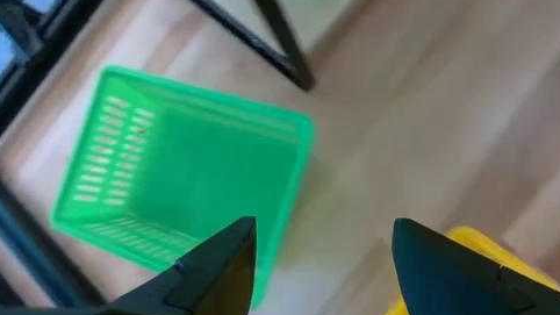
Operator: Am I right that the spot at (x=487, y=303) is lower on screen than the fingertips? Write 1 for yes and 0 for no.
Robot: 1
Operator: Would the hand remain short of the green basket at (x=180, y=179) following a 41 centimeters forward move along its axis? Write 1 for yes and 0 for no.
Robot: 0
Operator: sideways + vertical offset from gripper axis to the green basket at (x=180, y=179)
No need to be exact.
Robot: left: 10 centimeters, then down: 5 centimeters
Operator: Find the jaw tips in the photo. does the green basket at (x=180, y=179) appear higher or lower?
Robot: higher
